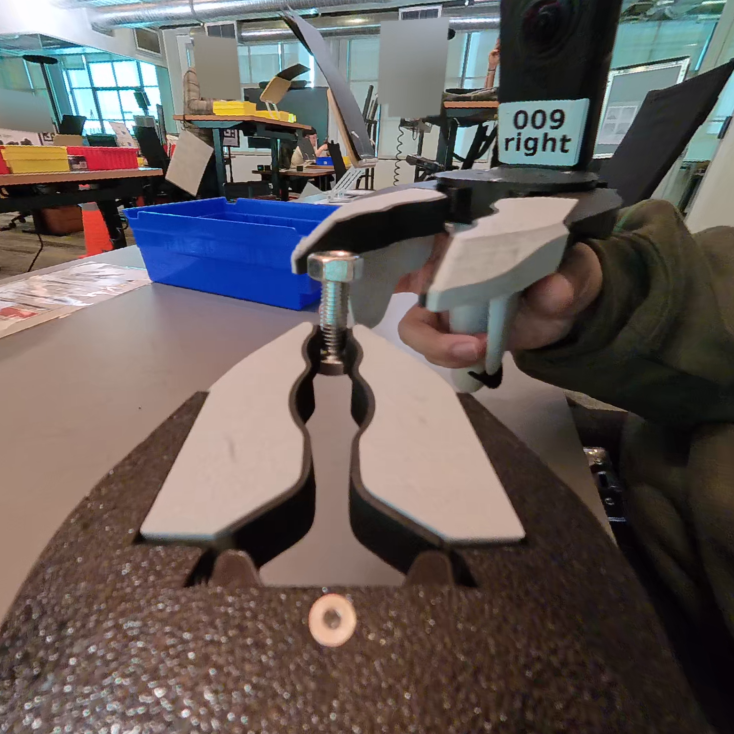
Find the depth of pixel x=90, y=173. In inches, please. 63.4 in
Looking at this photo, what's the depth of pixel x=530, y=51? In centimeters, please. 17.3 cm
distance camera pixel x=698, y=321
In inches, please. 9.2 in
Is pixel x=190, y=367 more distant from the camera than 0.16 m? yes
